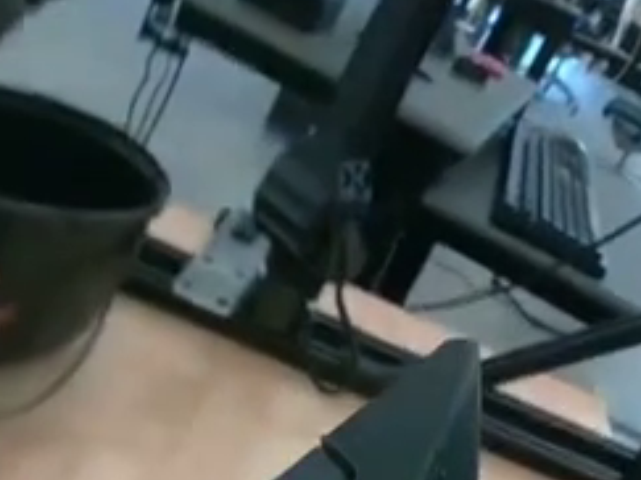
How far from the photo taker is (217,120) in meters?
3.392

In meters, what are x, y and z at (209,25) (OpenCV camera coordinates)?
(-0.131, -0.267, 1.101)

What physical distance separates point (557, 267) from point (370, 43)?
464 millimetres

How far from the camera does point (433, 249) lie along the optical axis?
1.076m

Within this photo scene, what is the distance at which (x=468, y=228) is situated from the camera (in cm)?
102.0

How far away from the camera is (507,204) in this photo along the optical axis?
1023 mm

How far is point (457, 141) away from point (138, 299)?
457mm

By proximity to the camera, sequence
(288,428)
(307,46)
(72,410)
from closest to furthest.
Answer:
(72,410)
(288,428)
(307,46)

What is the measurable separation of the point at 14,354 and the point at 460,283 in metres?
0.592

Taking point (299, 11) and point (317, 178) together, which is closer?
point (317, 178)

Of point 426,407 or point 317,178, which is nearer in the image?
point 426,407

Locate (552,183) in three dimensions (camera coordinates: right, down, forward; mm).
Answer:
(326, -79, 1166)

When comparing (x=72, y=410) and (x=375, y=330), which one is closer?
(x=72, y=410)

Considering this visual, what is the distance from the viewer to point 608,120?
4322 mm

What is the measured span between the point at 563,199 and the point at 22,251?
30.10 inches

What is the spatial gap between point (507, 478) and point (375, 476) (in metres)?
0.686

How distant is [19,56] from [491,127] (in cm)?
243.9

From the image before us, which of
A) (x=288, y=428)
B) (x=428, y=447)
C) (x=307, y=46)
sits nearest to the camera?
(x=428, y=447)

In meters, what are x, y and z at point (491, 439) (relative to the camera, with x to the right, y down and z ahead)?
(0.150, 0.173, 0.735)

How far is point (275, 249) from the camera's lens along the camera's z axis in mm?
736

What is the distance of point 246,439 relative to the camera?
0.635 meters

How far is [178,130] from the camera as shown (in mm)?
3163

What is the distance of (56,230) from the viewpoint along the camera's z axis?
53.7cm
